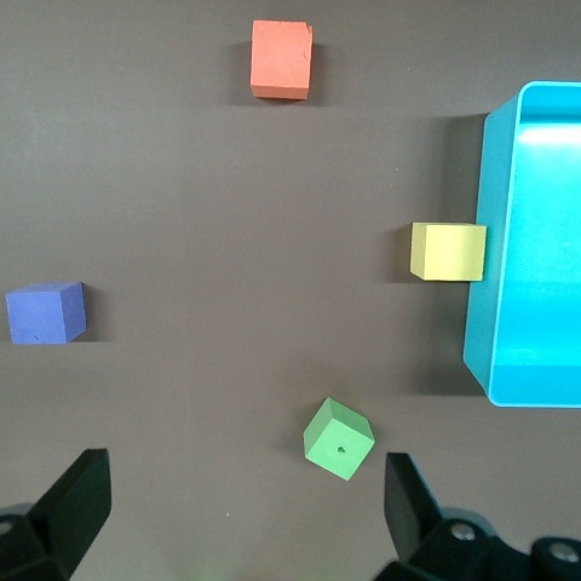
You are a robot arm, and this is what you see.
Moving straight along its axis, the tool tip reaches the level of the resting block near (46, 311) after 14 inches.
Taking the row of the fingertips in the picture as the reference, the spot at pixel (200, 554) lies below it.
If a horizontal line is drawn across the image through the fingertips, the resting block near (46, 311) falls above it.
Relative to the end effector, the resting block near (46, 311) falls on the left.
